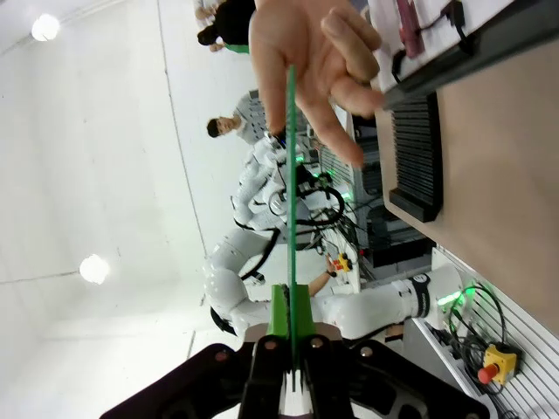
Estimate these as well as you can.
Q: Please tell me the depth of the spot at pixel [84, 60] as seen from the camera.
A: 395 cm
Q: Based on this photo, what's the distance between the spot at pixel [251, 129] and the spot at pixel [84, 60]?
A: 352 cm
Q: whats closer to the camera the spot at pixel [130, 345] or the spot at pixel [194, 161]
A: the spot at pixel [130, 345]
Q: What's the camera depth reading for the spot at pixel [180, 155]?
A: 492 cm
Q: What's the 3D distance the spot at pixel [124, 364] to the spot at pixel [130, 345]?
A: 39 cm
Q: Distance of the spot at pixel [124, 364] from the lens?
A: 354 cm
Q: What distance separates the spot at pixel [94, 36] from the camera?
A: 385 cm
